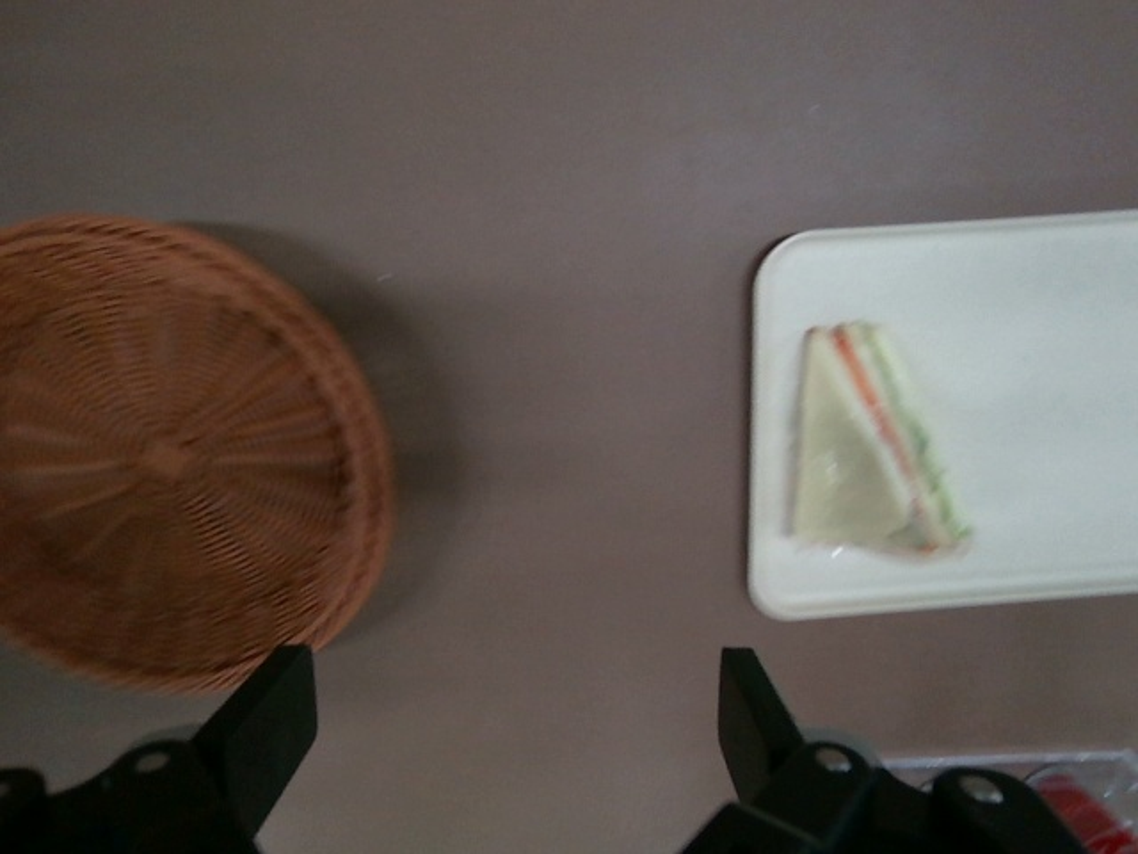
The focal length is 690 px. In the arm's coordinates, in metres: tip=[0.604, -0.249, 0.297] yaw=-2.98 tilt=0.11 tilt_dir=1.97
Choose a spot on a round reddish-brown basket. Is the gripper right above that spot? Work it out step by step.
Round reddish-brown basket: pixel (196, 452)
Spot straight below the gripper: (539, 395)
Offset right in the image: about -0.217 m
Offset up in the image: about -0.031 m
Image right, in the arm's axes = (cos(yaw), sin(yaw)) = (cos(-2.98), sin(-2.98)) = (-0.987, -0.161)
Image up, in the arm's axes = (-sin(yaw), cos(yaw)) = (0.161, -0.987)
Move = offset right * image right + offset up * image up = -0.217 * (-0.987, -0.161) + (-0.031) * (0.161, -0.987) = (0.209, 0.066) m
Target = tip + move = (0.604, -0.249) + (0.209, 0.066) = (0.813, -0.183) m
Length of the move = sqrt(0.209^2 + 0.066^2) = 0.219 m
Lined up (within 0.02 m)? 0.219 >= 0.02, so no
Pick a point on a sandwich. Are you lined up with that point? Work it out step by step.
Sandwich: pixel (872, 490)
Spot straight below the gripper: (539, 395)
Offset right in the image: about 0.225 m
Offset up in the image: about -0.069 m
Image right, in the arm's axes = (cos(yaw), sin(yaw)) = (cos(-2.98), sin(-2.98)) = (-0.987, -0.161)
Image up, in the arm's axes = (-sin(yaw), cos(yaw)) = (0.161, -0.987)
Move = offset right * image right + offset up * image up = 0.225 * (-0.987, -0.161) + (-0.069) * (0.161, -0.987) = (-0.233, 0.032) m
Target = tip + move = (0.604, -0.249) + (-0.233, 0.032) = (0.371, -0.217) m
Length of the move = sqrt((-0.233)^2 + 0.032^2) = 0.235 m
Lined up (within 0.02 m)? 0.235 >= 0.02, so no
